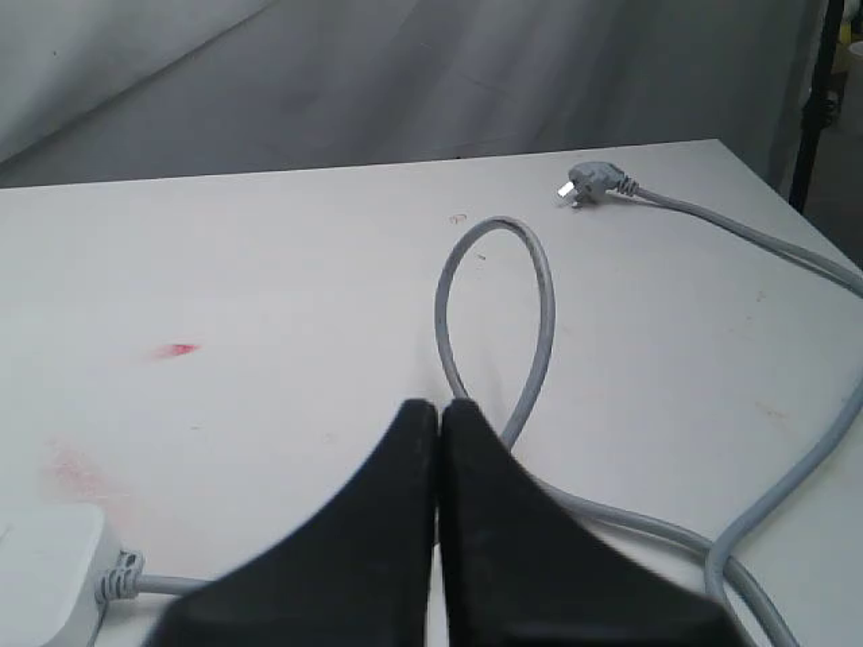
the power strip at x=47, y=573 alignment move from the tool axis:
Left: 0.152 meters / down: 0.122 meters
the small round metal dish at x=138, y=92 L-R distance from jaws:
Not found
